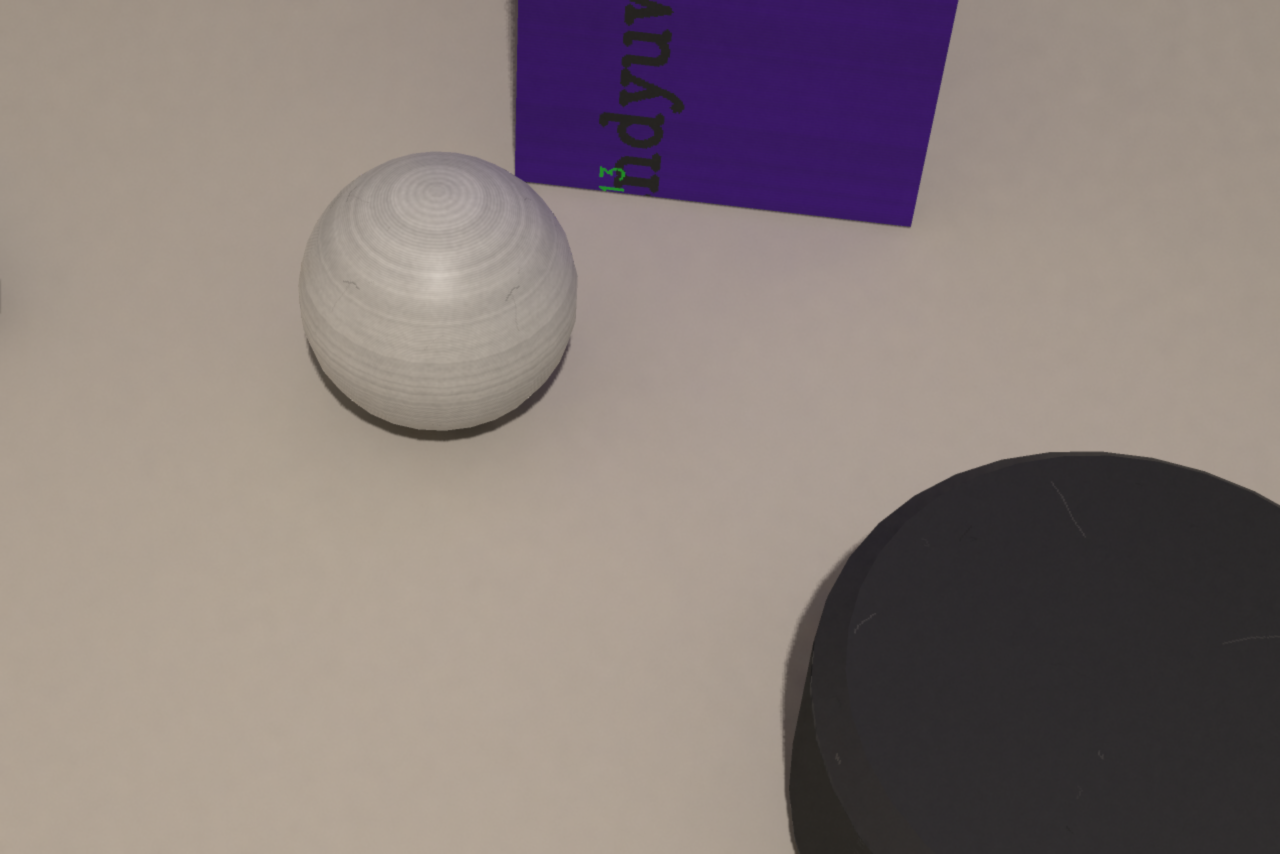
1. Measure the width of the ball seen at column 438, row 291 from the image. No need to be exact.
Approximately 42mm
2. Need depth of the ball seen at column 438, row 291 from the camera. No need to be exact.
Approximately 327mm
